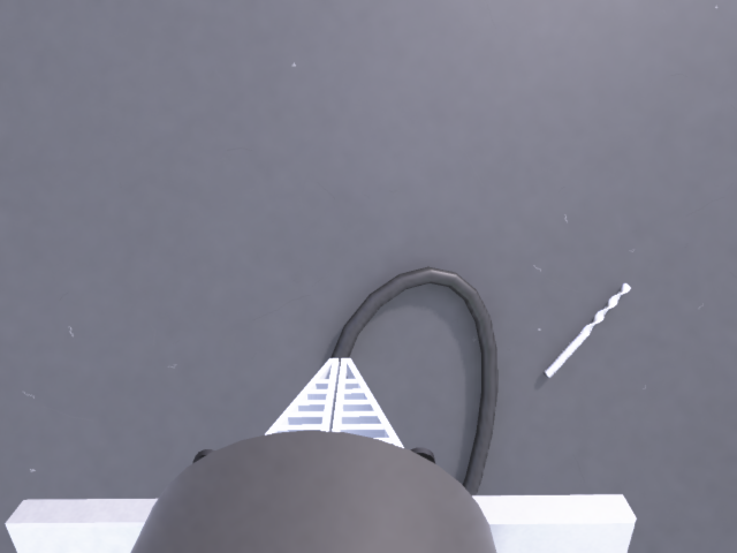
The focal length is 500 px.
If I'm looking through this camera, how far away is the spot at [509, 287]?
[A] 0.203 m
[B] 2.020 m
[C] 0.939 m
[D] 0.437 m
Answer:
[A]
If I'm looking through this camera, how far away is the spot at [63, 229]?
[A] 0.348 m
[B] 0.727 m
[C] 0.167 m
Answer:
[C]
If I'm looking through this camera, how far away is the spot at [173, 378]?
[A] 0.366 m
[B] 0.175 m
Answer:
[B]
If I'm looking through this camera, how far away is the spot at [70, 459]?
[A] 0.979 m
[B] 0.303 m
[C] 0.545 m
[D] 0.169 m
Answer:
[D]
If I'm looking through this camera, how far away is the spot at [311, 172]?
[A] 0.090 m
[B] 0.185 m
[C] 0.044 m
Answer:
[B]
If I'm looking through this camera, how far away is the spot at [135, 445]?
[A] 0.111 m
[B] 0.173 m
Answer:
[B]
